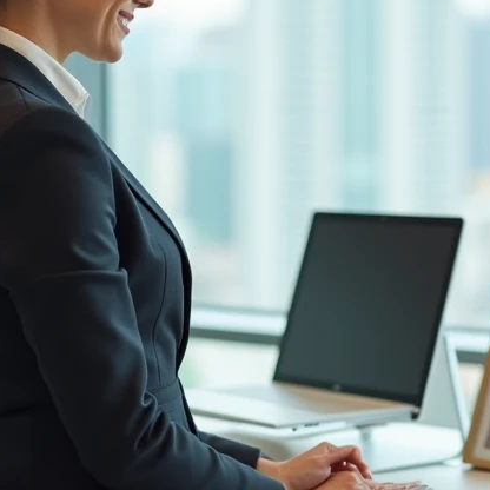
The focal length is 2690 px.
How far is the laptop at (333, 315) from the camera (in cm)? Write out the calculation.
Opposite edges: (188, 391), (425, 391)
Real size ≈ 31.5 cm
Size in pixels = 425 − 188 = 237 px
Depth = focal length × real size / size in pixels = 2690 × 31.5 / 237 = 357.5 cm
